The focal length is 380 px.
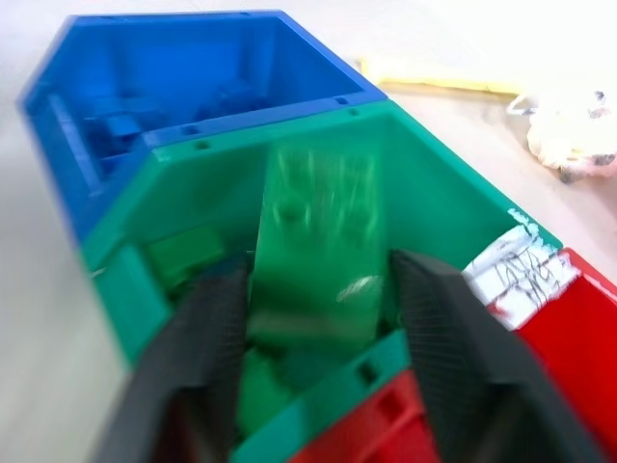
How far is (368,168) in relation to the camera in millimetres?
111

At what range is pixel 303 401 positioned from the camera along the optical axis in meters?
0.107

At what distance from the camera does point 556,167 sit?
357mm

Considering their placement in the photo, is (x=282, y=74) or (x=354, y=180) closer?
(x=354, y=180)

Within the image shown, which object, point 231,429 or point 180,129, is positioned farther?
point 180,129

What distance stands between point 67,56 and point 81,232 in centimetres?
11.2

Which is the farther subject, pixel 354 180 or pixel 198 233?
pixel 198 233

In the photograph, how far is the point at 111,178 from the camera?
6.46 inches

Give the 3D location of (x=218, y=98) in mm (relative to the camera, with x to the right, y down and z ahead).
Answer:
(-63, -97, 280)

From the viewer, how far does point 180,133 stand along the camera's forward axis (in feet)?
0.534

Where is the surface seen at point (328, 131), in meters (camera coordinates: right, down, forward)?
(0.013, -0.051, 0.196)

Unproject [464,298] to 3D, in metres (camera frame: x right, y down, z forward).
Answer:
(0.030, 0.013, 0.070)

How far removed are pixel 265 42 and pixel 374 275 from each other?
233mm

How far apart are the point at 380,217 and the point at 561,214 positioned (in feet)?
0.960

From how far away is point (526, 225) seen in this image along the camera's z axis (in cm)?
17.4

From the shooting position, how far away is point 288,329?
0.098 metres

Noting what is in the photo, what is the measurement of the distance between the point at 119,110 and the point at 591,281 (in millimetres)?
274

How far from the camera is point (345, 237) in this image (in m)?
0.097

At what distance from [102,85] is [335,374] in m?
0.220

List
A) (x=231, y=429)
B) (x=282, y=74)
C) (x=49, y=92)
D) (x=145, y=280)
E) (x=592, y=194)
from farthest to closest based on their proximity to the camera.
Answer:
1. (x=592, y=194)
2. (x=282, y=74)
3. (x=49, y=92)
4. (x=145, y=280)
5. (x=231, y=429)

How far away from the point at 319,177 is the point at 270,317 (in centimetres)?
4.0

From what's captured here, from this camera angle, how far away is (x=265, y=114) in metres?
0.186

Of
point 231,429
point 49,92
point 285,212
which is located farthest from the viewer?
point 49,92
